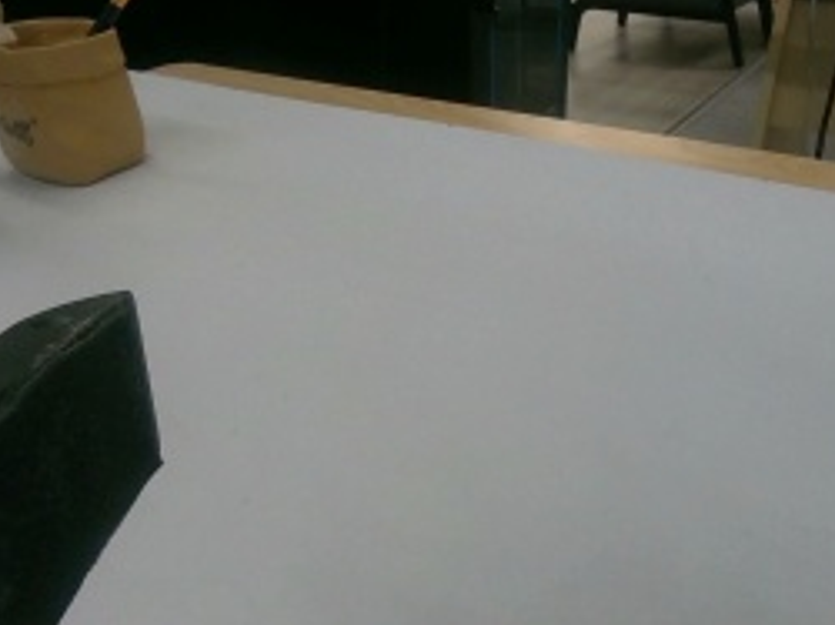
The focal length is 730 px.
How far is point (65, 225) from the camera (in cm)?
37.3
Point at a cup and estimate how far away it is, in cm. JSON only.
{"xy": [61, 98], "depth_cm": 38.9}
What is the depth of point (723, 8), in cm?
302.3
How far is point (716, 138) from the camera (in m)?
2.423
